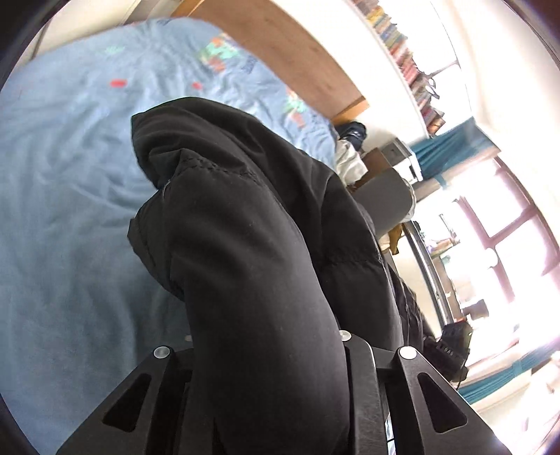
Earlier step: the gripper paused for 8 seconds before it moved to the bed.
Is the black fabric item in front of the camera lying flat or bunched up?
The black fabric is bunched up.
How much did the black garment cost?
Can't tell from the photo.
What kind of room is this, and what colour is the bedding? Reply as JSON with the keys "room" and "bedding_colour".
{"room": "bedroom", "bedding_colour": "blue"}
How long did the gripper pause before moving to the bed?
It paused for 8 seconds.
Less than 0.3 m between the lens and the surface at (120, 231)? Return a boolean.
true
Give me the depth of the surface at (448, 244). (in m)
1.58 m
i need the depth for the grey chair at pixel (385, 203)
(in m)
1.35 m
